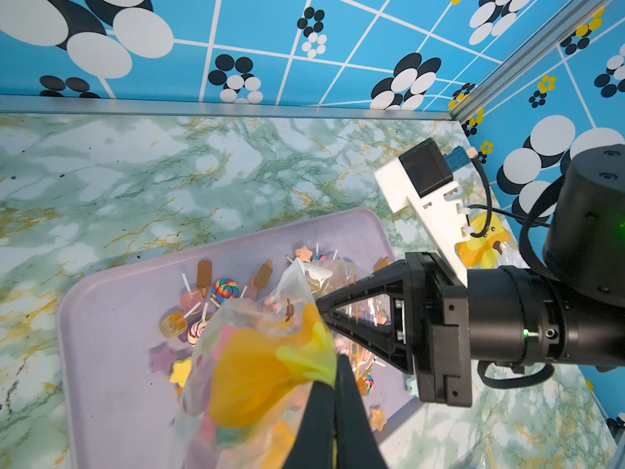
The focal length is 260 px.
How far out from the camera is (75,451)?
0.780 feet

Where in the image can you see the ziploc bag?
[250,365]

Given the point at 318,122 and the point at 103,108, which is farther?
the point at 318,122

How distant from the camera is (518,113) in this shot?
0.563m

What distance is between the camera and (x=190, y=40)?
31.9cm

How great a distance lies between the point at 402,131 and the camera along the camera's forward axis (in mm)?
533

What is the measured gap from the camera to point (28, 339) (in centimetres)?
24.8

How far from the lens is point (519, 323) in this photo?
0.150m

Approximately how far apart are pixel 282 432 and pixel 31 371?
294mm

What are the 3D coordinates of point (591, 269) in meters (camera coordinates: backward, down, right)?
(-0.124, 0.017, 0.141)

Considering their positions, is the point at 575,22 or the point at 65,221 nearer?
the point at 65,221

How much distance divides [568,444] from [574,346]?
0.512 meters

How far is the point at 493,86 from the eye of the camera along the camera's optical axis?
0.576 m

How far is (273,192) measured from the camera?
1.240 feet

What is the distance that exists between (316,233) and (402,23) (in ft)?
1.089

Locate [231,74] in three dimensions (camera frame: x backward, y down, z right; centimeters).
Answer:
(-37.6, -21.7, -11.6)

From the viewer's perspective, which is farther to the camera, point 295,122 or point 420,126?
point 420,126

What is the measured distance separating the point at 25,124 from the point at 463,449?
651 mm
